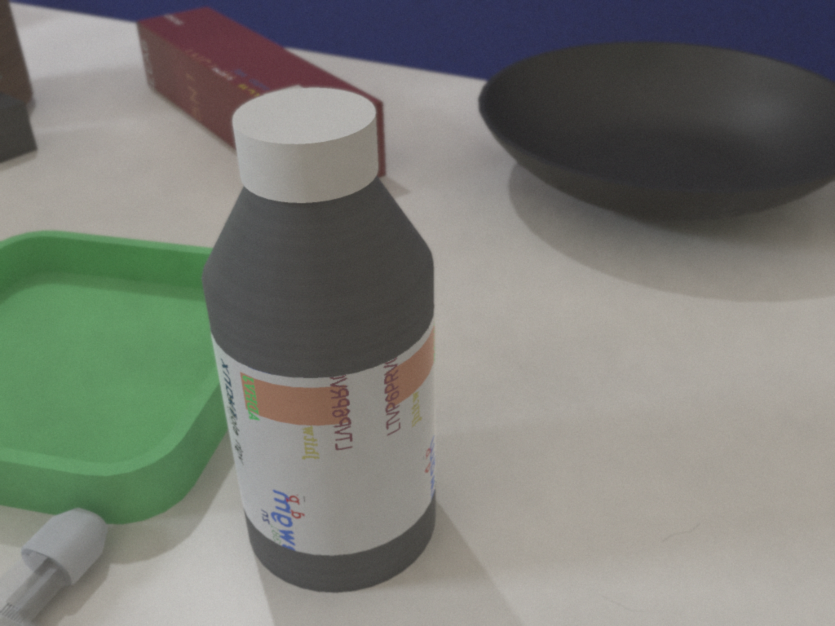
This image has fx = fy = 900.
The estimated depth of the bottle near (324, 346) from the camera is 7.5 inches.
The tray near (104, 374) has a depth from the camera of 12.2 inches.
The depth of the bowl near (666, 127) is 18.4 inches.
